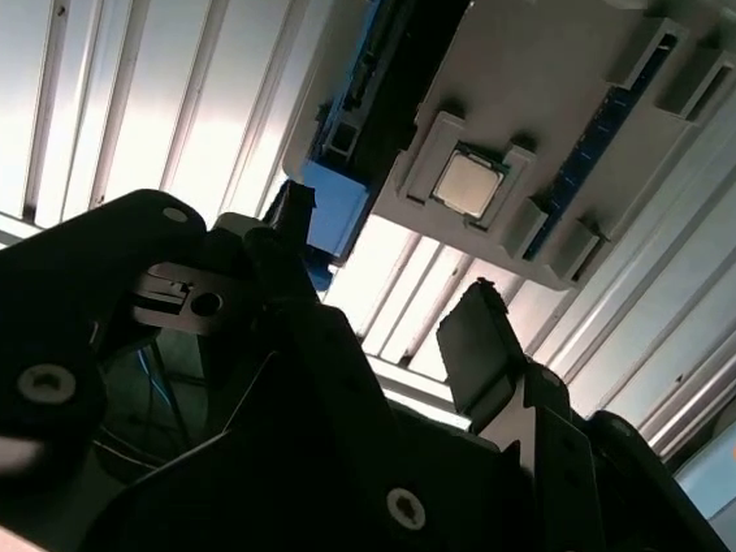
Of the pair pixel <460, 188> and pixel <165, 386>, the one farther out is pixel <165, 386>.
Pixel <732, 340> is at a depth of 38 cm.
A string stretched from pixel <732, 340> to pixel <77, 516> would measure 44 cm.
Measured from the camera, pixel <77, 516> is 6 cm away.
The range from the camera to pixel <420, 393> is 40 cm.
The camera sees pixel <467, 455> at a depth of 9 cm.
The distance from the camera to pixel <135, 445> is 151 cm.
